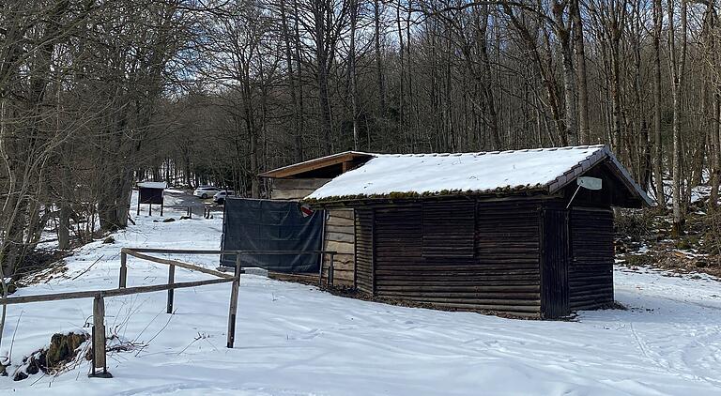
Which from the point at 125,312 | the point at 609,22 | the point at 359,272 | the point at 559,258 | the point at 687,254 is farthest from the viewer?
the point at 609,22

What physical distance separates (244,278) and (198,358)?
30.2ft

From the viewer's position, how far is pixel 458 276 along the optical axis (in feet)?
41.9

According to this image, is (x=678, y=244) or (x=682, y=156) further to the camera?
(x=682, y=156)

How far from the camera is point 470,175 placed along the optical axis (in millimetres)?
12867

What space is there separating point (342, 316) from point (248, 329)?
93.5 inches

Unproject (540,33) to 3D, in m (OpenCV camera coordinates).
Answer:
(9.04, -8.29, 31.00)

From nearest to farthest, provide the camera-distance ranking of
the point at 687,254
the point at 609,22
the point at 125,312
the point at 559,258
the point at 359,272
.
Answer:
1. the point at 125,312
2. the point at 559,258
3. the point at 359,272
4. the point at 687,254
5. the point at 609,22

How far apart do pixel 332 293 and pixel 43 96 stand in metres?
7.32

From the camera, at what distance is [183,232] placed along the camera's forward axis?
28469 mm

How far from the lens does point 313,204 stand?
14.5 meters

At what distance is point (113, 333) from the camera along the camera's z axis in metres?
7.48

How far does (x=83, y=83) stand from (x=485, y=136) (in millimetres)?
28252

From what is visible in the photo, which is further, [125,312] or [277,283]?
[277,283]

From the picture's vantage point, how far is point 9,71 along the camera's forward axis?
7891 millimetres

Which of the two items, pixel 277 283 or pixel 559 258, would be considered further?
pixel 277 283

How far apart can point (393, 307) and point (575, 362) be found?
5375 mm

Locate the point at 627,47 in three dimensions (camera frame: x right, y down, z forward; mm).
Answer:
(13186, -7439, 30422)

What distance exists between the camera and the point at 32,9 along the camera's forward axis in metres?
7.25

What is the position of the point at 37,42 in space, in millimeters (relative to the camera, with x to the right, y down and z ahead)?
(-4152, -1995, 7910)

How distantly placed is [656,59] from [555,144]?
5.35 m

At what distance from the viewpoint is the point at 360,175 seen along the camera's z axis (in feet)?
50.1

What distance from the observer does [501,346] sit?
862cm
